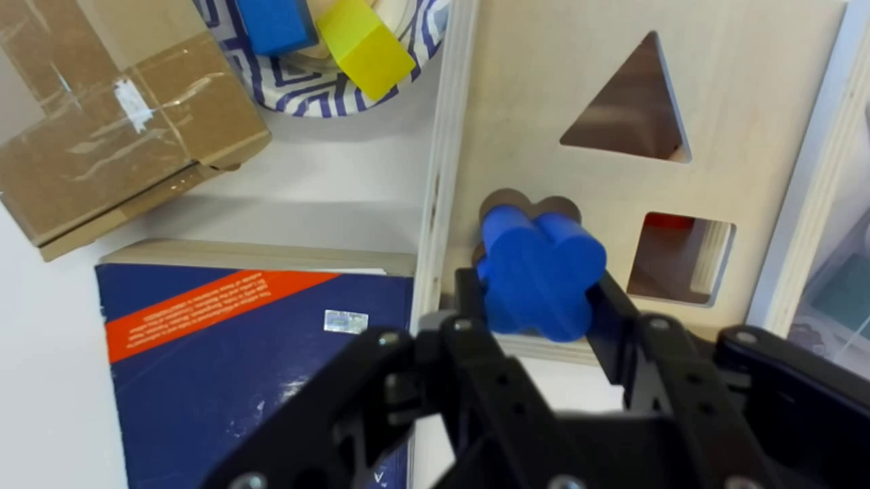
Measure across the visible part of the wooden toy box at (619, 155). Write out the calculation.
True size ~ 14.0 cm
Edge pixels: (435, 141), (837, 172)
Size in pixels = sqrt((837 - 435)**2 + (172 - 141)**2) = 403 px
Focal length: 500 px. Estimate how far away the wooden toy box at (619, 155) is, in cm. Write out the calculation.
Depth = focal length * true size / size in pixels = 500 * 14.0 / 403 = 17.4 cm
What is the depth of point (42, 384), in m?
0.365
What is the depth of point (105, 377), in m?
0.361
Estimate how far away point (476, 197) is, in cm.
18.6
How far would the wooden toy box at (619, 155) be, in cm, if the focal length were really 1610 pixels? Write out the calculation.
Depth = focal length * true size / size in pixels = 1610 * 14.0 / 403 = 55.9 cm
